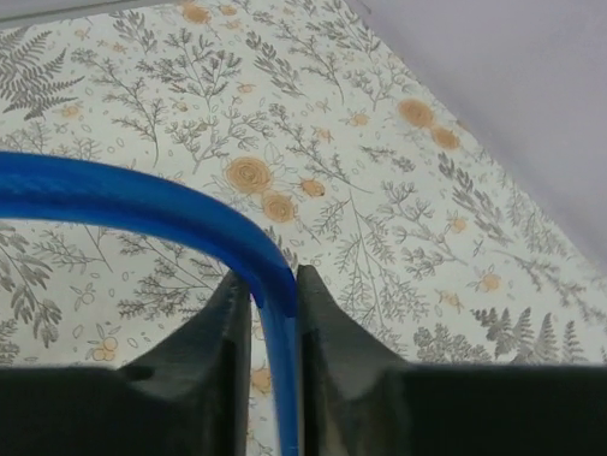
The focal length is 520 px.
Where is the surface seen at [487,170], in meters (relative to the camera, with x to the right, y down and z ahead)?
(0.179, -0.057, 0.516)

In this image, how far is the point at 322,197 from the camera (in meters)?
0.45

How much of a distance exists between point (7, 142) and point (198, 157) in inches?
6.02

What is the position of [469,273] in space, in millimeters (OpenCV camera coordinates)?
(136, 37, 439)

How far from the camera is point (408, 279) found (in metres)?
0.42

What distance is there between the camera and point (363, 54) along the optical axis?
0.57m

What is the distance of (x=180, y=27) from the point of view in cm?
53.0

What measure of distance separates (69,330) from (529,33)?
1.459 feet

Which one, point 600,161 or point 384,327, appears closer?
point 384,327

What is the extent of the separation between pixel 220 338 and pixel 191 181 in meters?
0.35

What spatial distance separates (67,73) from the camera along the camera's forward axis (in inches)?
17.99

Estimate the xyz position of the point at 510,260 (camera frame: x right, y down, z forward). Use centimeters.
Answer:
(17.7, 2.8, 45.7)

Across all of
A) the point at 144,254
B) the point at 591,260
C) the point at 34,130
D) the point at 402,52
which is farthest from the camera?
the point at 402,52

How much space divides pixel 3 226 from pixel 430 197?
35.1cm

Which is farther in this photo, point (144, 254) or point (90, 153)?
point (90, 153)

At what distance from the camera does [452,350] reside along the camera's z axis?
39.4 centimetres

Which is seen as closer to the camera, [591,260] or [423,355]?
[423,355]

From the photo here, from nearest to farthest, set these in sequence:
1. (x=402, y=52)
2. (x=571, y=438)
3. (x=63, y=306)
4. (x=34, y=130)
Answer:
(x=571, y=438), (x=63, y=306), (x=34, y=130), (x=402, y=52)

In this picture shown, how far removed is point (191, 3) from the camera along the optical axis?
0.56 meters

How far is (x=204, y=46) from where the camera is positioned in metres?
0.52

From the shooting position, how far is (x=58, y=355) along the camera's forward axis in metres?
0.32

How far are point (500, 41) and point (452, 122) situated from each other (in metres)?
0.09

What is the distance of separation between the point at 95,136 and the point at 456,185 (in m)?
0.33
